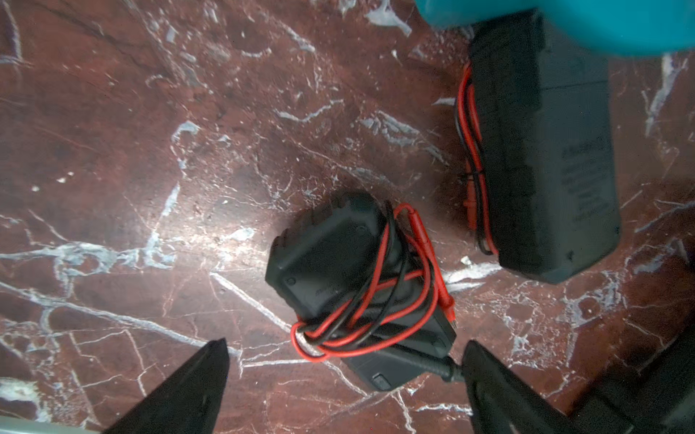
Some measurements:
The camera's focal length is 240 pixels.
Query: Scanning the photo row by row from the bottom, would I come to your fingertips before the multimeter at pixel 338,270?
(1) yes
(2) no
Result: (1)
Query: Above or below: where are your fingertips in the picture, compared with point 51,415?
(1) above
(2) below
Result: (1)
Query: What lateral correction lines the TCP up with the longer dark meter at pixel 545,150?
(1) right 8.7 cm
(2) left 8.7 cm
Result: (1)
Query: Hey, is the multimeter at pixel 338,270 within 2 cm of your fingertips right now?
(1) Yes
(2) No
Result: (2)
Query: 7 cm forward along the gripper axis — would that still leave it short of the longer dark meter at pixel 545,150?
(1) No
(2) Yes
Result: (1)
